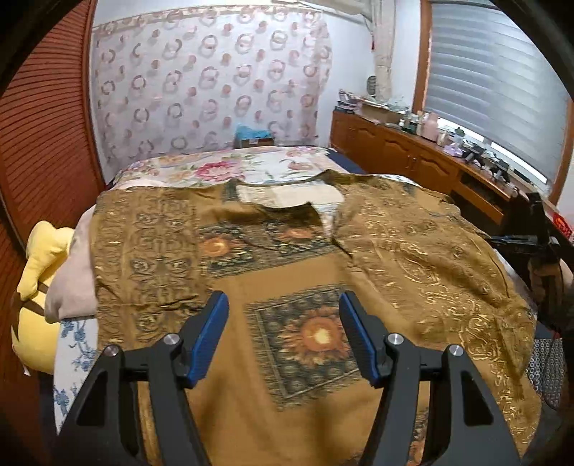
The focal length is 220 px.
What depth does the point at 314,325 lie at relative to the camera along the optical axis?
181 millimetres

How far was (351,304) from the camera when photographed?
0.098 m

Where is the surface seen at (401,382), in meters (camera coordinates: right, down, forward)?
(0.036, 0.044, 0.050)

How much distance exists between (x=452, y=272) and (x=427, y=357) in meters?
0.230

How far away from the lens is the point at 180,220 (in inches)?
10.59

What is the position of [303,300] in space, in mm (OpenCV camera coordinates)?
(17, 58, 201)

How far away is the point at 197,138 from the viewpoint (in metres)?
1.800

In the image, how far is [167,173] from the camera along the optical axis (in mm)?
1072

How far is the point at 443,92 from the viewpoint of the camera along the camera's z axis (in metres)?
1.220

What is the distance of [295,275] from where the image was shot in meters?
0.225

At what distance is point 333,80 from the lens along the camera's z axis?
1.852 metres

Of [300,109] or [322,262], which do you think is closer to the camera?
[322,262]

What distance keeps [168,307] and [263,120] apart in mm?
2124

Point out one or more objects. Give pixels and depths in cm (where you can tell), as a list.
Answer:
- wooden cabinet [408,152]: 136.5 cm
- yellow plush toy [32,294]

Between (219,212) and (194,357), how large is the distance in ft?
0.788

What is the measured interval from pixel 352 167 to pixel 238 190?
1.131 metres

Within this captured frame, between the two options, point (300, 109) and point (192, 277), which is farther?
point (300, 109)

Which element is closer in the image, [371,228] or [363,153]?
[371,228]
